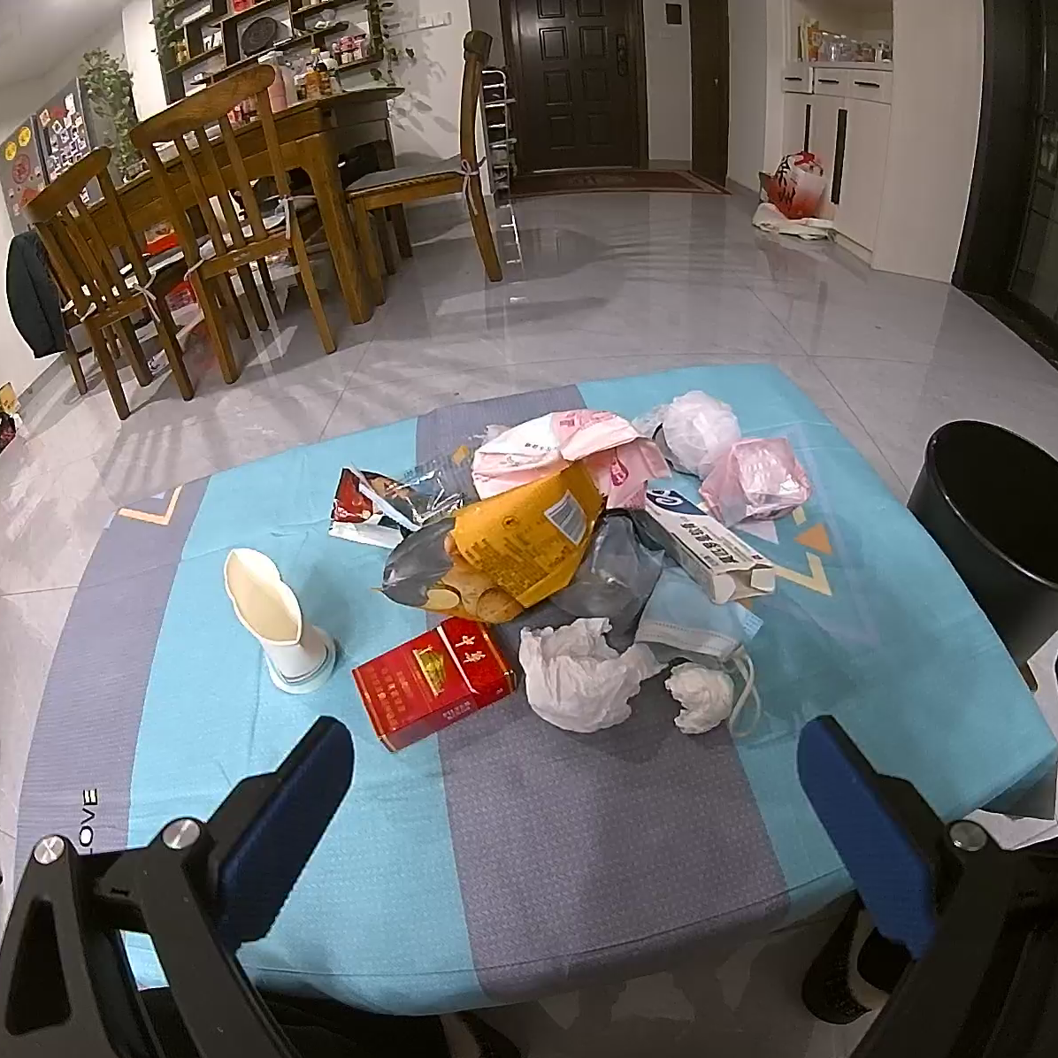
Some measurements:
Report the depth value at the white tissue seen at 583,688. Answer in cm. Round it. approximately 28 cm
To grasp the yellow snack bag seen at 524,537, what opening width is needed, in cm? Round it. approximately 7 cm
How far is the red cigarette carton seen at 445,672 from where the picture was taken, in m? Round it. approximately 0.31 m
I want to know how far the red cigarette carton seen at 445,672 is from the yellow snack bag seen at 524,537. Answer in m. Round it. approximately 0.10 m
